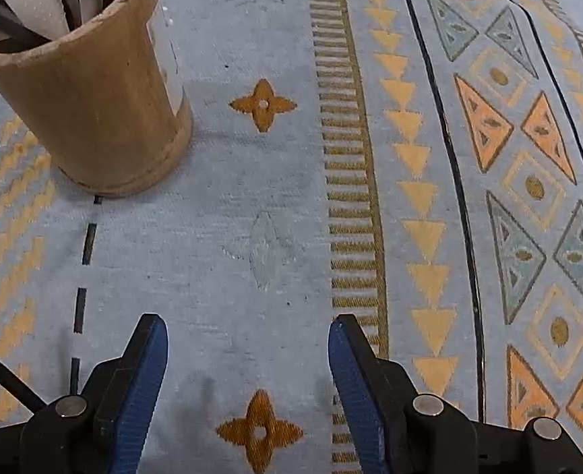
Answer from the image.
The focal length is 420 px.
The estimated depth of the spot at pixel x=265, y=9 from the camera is 11.7 in.
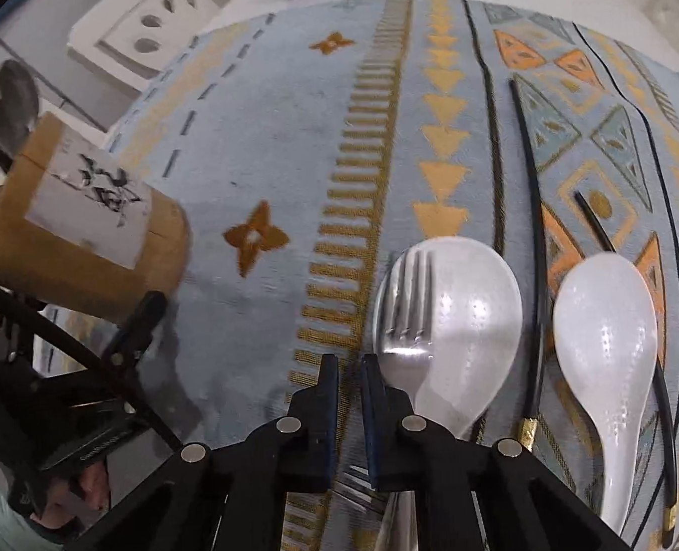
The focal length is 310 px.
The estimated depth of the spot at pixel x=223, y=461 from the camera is 2.5 in.
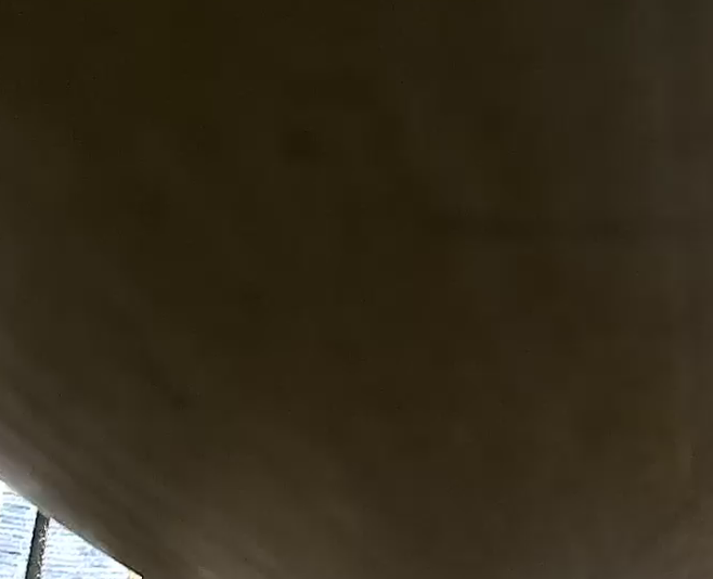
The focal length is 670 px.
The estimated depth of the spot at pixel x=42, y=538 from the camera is 6.3 in.
